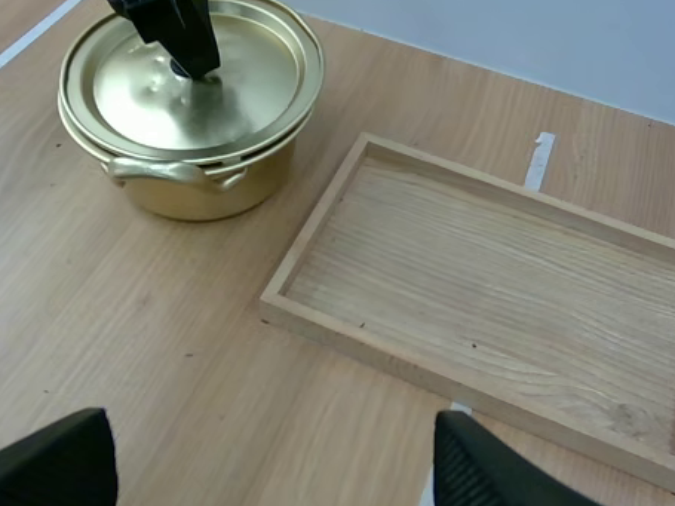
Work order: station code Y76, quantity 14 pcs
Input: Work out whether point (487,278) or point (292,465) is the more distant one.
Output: Point (487,278).
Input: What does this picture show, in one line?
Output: A lidded gold pot and an empty shallow wooden tray on a wood-grain surface, with black gripper fingers at the bottom edge.
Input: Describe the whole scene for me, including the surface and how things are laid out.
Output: A gold-coloured metal pot with its lid on sits at the upper left of a light wood-grain surface, with a black object over the lid's knob. An empty shallow wooden tray lies to the right, running out of the frame. Black gripper fingers show at the bottom edge, and there are a few strips of white tape on the surface.
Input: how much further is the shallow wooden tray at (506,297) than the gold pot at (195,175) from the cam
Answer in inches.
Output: 2.0 in.
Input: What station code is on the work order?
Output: Y76
